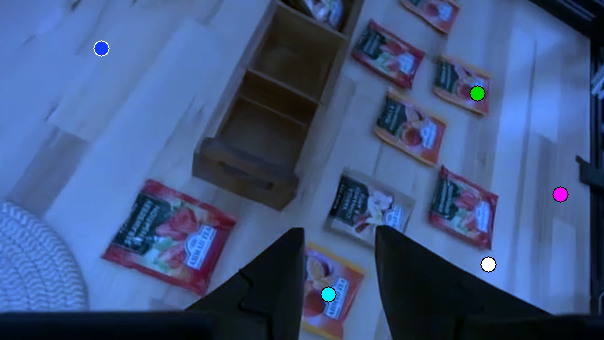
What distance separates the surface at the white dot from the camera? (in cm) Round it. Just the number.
34
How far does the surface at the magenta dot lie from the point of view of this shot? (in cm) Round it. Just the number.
41
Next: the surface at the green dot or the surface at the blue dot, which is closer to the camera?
surface at the blue dot
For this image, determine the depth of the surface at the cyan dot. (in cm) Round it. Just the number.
28
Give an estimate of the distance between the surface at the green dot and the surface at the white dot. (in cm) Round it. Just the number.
20
